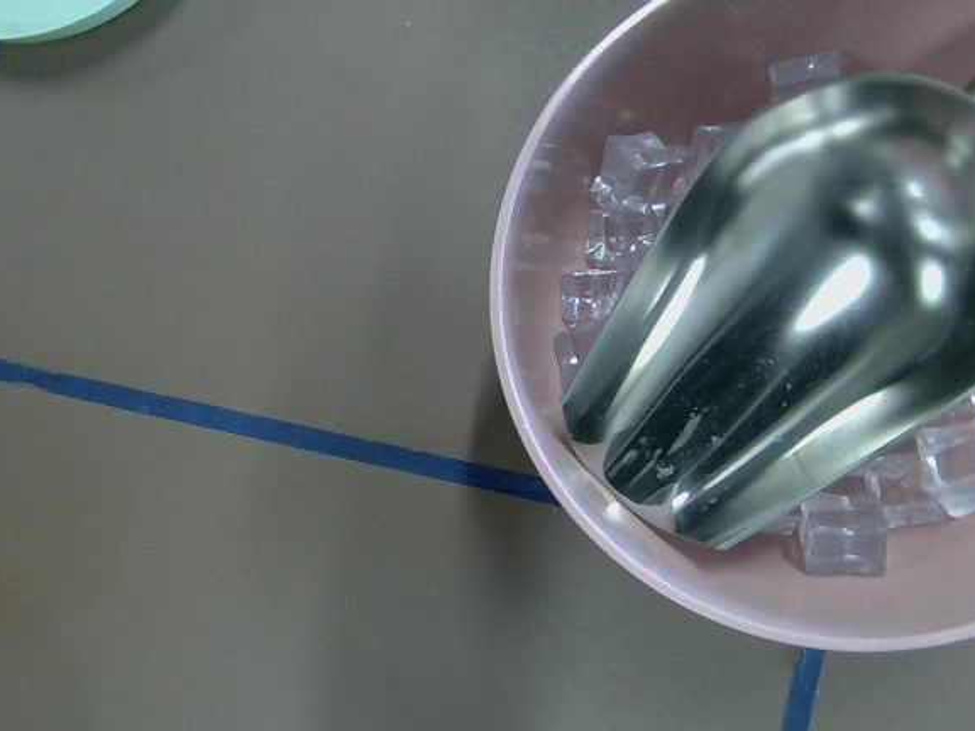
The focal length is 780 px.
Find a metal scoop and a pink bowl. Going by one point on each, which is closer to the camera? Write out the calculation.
Metal scoop: pixel (804, 313), depth ≈ 23.5 cm
Pink bowl: pixel (681, 66), depth ≈ 26.1 cm
Comparison: 23.5 < 26.1
Closer: metal scoop
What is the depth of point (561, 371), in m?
0.271
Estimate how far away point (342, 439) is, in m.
0.330
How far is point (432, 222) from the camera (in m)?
0.330
